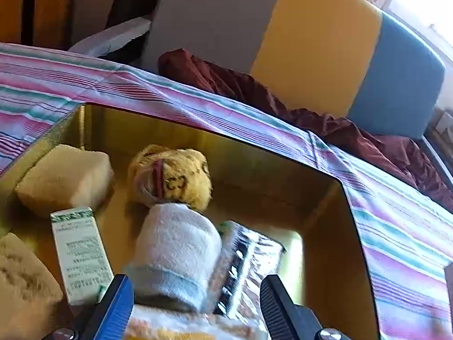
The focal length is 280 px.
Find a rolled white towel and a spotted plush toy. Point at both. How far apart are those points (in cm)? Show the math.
Rolled white towel: at (177, 246), depth ~ 15.6 cm
Spotted plush toy: at (169, 178), depth ~ 19.3 cm
Offset in the image plane ~ 4.2 cm
Depth offset = 19.3 - 15.6 = 3.7 cm
Straight-line distance = sqrt(offset in the image plane**2 + depth offset**2) = sqrt(4.2**2 + 3.7**2) = 5.6 cm
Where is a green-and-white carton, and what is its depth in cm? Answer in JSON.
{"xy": [80, 256], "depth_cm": 14.5}
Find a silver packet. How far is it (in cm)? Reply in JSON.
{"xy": [245, 265], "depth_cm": 18.7}
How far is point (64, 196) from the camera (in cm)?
17.4
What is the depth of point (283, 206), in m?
0.278
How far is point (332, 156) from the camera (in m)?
0.395
